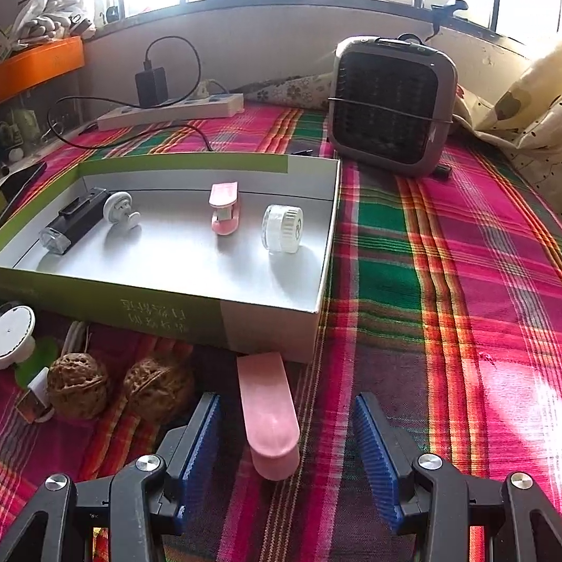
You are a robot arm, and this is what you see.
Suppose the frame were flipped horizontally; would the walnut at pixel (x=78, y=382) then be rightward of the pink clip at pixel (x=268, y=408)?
Yes
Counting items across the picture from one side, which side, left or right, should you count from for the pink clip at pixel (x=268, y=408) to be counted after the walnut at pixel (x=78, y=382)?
Left
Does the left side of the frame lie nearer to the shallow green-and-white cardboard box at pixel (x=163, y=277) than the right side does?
Yes
